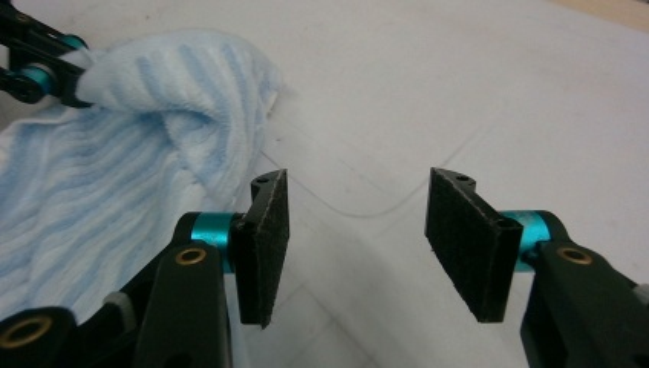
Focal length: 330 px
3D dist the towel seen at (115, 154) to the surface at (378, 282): 15.9 centimeters
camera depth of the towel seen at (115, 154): 18.6 centimeters
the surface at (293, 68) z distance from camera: 22.2 centimeters
